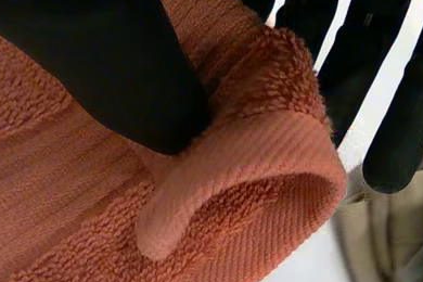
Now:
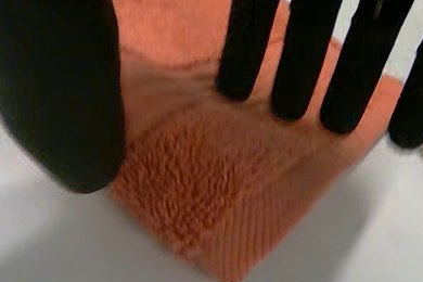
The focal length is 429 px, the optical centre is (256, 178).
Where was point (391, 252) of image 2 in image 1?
out of view
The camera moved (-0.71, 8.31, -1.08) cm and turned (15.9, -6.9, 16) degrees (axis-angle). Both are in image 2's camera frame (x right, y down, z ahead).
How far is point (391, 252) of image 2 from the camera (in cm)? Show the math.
In image 1: out of view, so can't triangulate
Depth by eye: about 17.0 cm
